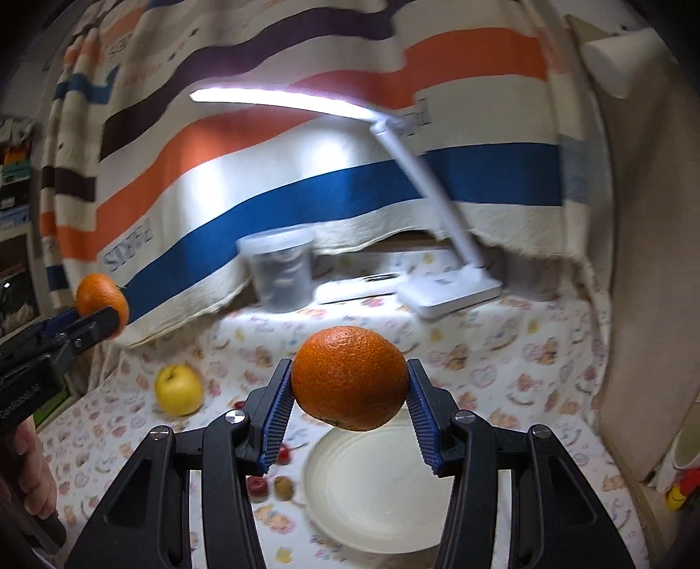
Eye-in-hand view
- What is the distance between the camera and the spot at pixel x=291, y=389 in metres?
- It's roughly 0.106 m from the lens.
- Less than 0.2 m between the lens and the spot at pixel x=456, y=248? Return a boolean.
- false
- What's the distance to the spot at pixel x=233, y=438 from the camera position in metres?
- Somewhere near 0.067 m.
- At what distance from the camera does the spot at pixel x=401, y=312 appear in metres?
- About 0.317 m from the camera.
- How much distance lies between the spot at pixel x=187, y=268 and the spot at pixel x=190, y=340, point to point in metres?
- They're about 0.139 m apart.
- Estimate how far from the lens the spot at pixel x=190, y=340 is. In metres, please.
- 0.384 m, roughly.
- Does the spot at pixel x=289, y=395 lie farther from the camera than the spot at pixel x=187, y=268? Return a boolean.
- false
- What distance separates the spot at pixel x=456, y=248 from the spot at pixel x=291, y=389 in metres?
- My estimate is 0.355 m.
